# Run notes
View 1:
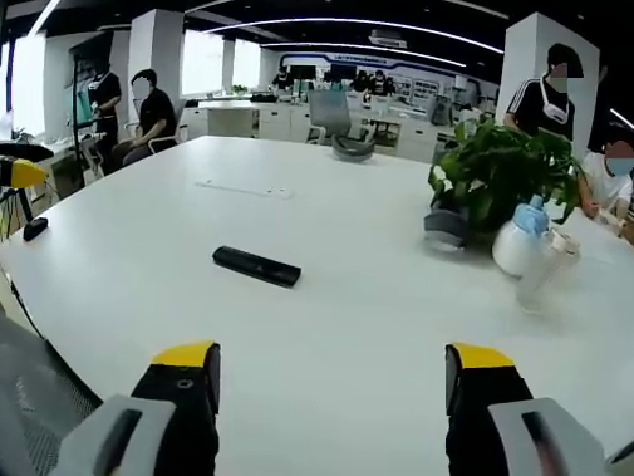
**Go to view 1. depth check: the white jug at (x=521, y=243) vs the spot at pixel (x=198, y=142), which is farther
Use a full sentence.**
Between the white jug at (x=521, y=243) and the spot at pixel (x=198, y=142), the more distant from the lens is the spot at pixel (x=198, y=142).

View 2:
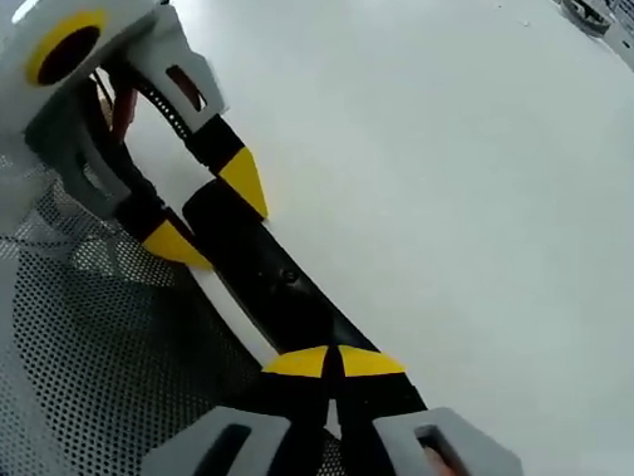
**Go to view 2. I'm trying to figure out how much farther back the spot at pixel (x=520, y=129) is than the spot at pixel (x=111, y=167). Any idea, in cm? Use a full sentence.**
The spot at pixel (x=520, y=129) is farther from the camera than the spot at pixel (x=111, y=167) by 7.3cm.

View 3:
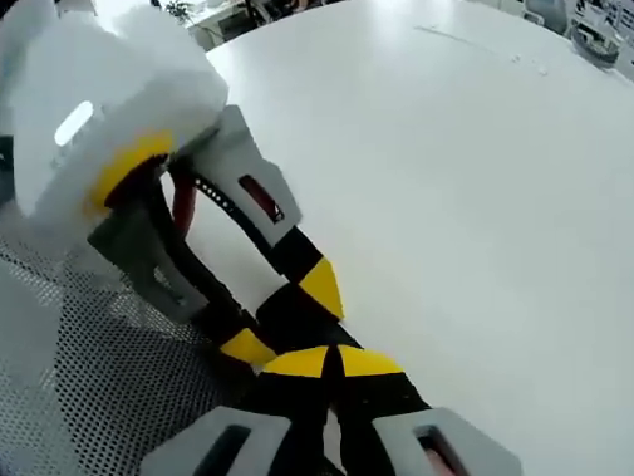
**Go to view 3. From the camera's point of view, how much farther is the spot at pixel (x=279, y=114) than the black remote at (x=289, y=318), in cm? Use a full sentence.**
Relative to the camera, the spot at pixel (x=279, y=114) is deeper than the black remote at (x=289, y=318) by 13.7cm.

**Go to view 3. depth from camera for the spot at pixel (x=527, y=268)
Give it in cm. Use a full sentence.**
The spot at pixel (x=527, y=268) is at a depth of 15.2cm.

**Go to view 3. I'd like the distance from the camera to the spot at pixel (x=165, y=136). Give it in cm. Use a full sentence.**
From the lens, the spot at pixel (x=165, y=136) is about 5.2cm away.

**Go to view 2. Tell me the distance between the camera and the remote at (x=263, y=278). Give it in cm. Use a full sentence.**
The remote at (x=263, y=278) lies at roughly 15.2cm from the camera.

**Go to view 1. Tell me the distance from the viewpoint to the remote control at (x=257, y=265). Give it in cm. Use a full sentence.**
The camera is separated from the remote control at (x=257, y=265) by 41.7cm.

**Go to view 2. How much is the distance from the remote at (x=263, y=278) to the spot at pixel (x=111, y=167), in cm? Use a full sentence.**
distance from the remote at (x=263, y=278) to the spot at pixel (x=111, y=167) is roughly 10.6cm

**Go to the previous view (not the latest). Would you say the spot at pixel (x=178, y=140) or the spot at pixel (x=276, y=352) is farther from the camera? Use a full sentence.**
When the spot at pixel (x=178, y=140) and the spot at pixel (x=276, y=352) are compared by camera distance, the farther is the spot at pixel (x=178, y=140).

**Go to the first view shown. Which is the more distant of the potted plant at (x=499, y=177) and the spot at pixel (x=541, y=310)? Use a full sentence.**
Of the potted plant at (x=499, y=177) and the spot at pixel (x=541, y=310), the more remote from the camera is the potted plant at (x=499, y=177).

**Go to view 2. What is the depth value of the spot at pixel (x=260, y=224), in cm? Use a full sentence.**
The photo places the spot at pixel (x=260, y=224) at a depth of 16.6cm.

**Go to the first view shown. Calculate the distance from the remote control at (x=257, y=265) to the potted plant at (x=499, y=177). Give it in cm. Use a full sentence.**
The remote control at (x=257, y=265) and the potted plant at (x=499, y=177) sit about 47.9cm from each other.

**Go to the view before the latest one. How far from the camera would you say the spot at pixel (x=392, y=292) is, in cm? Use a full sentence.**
Relative to the camera, the spot at pixel (x=392, y=292) sits at a depth of 14.9cm.

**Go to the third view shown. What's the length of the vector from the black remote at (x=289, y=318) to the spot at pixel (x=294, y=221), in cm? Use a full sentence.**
A straight line from the black remote at (x=289, y=318) to the spot at pixel (x=294, y=221) would be 7.1cm long.

